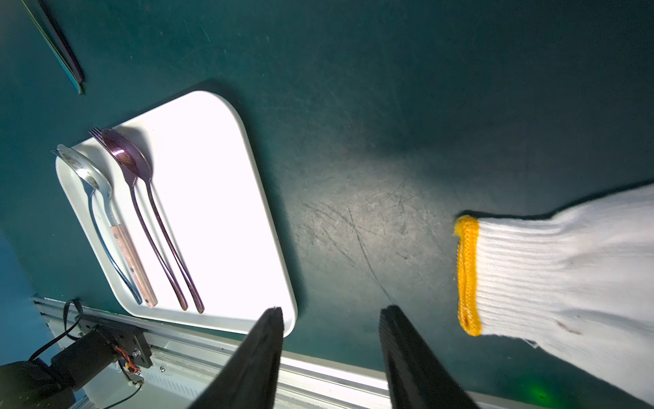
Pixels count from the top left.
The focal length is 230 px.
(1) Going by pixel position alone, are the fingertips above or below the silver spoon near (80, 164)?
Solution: Below
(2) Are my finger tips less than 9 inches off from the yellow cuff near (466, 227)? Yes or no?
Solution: Yes
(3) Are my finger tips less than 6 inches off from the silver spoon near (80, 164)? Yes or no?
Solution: No
